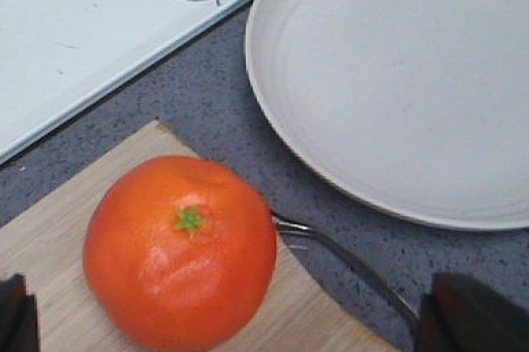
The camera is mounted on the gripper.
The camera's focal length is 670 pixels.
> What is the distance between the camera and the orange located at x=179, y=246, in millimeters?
about 230 millimeters
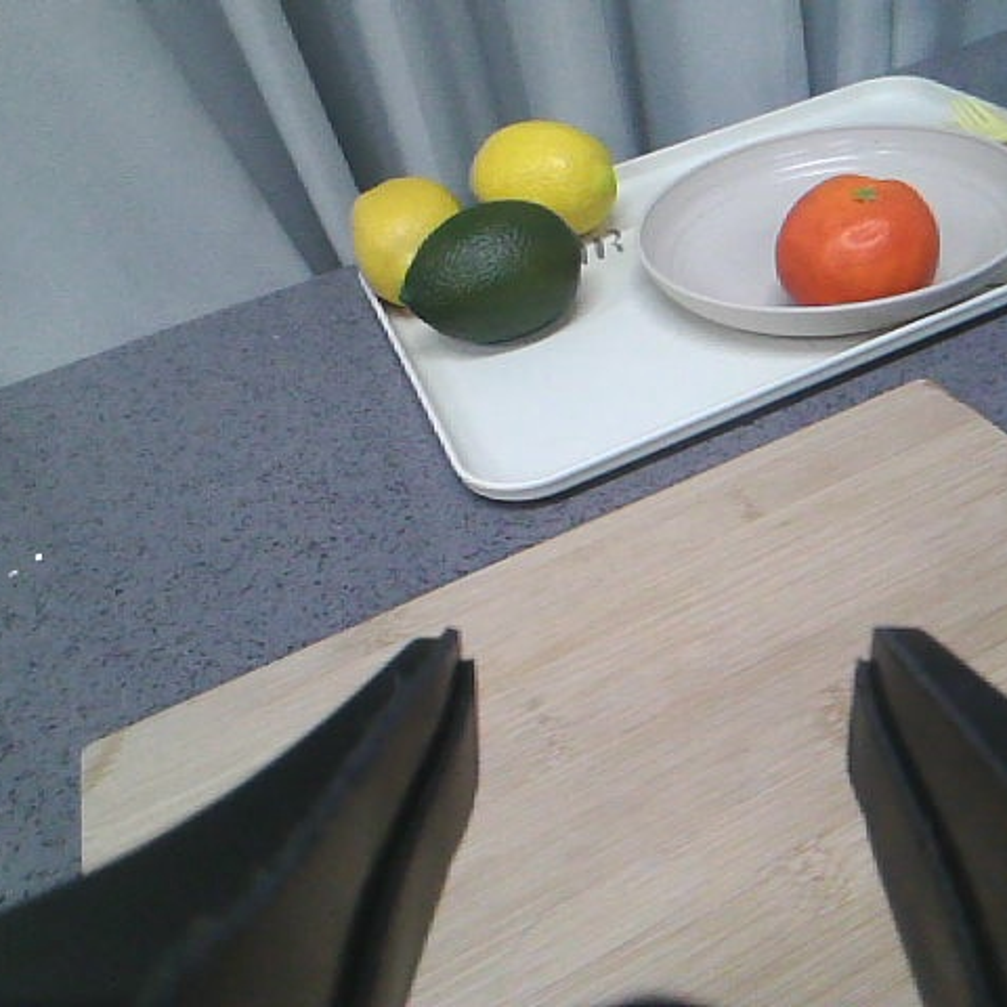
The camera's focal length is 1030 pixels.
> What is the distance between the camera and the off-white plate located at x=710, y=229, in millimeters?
about 568 millimeters
